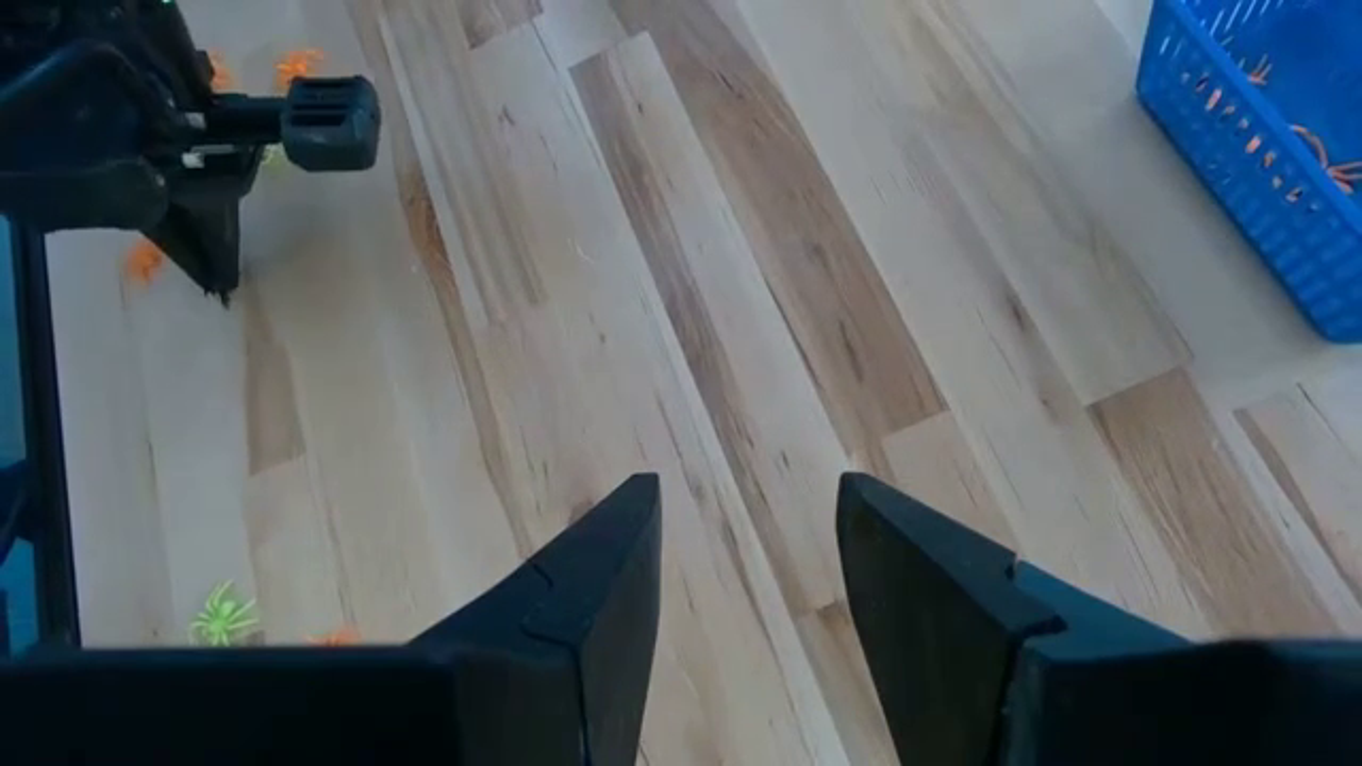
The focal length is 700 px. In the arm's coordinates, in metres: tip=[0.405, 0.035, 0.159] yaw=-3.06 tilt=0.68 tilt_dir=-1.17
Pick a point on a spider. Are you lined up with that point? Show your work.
Spider: at (224, 618)
Where the gripper would land if lowered vertically: (826, 552)
Error right in the image ~ -0.270 m
Error up in the image ~ -0.029 m
Image right, in the arm's axes = (cos(yaw), sin(yaw)) = (cos(-3.06), sin(-3.06)) = (-0.997, -0.082)
Image up, in the arm's axes = (-sin(yaw), cos(yaw)) = (0.082, -0.997)
Move = error right * image right + error up * image up = -0.270 * (-0.997, -0.082) + (-0.029) * (0.082, -0.997) = (0.267, 0.051) m
Target = tip + move = (0.405, 0.035) + (0.267, 0.051) = (0.672, 0.086) m
Distance to move = sqrt(0.267**2 + 0.051**2) = 0.272 m
Lined up (within 0.02 m)? 0.272 >= 0.02, so no
